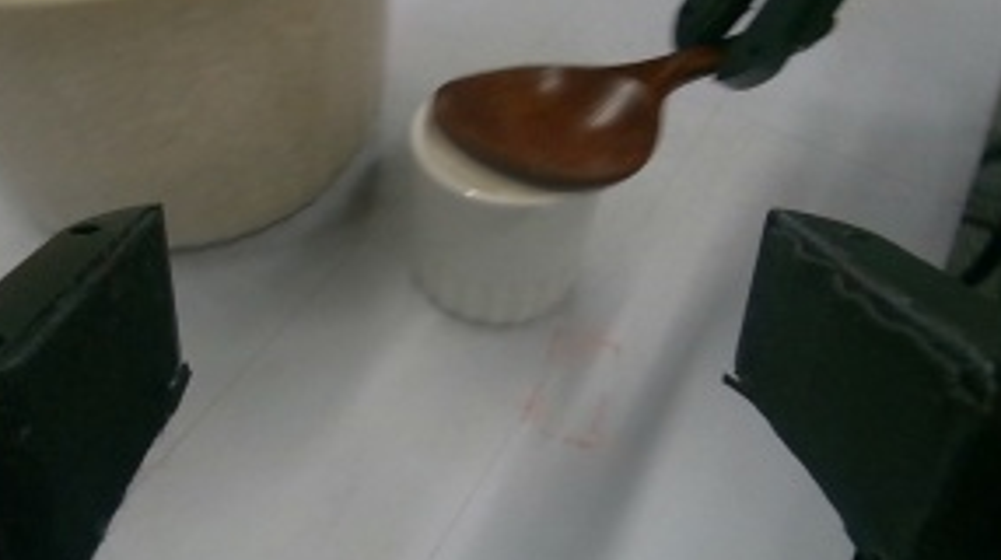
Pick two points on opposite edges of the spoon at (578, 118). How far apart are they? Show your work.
Actual size ≈ 3.4 cm
Edges: (573, 68), (587, 186)
Size in the image = √((587 − 573)² + (186 − 68)²) = 119 px
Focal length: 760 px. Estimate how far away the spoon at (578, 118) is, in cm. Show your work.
Distance = focal length × actual size ÷ size in the image = 760 × 3.4 ÷ 119 = 21.7 cm
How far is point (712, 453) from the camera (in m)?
0.253
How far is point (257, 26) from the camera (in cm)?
21.9
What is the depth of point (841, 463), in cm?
8.5
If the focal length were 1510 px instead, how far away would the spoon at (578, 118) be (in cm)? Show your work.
Distance = focal length × actual size ÷ size in the image = 1510 × 3.4 ÷ 119 = 43.1 cm
